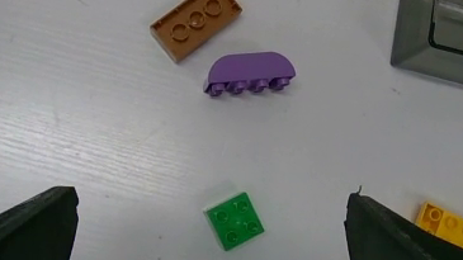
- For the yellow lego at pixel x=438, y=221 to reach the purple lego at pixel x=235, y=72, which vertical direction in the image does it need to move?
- Up
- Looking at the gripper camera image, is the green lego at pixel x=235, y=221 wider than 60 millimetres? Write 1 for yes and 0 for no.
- 0
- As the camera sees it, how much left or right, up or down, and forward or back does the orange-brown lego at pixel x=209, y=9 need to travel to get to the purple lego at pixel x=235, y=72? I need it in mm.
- 19 millimetres to the right, 51 millimetres down and 26 millimetres back
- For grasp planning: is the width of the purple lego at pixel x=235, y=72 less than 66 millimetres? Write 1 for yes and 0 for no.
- 1
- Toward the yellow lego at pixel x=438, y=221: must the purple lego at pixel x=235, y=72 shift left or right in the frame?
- Right
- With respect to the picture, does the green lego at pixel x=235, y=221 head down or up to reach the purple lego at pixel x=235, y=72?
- Up
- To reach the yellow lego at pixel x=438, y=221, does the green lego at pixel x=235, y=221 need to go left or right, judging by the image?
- Right
